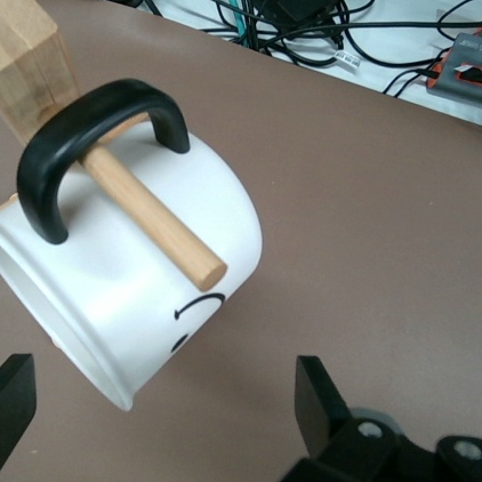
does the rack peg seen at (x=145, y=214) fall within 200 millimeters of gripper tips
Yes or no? yes
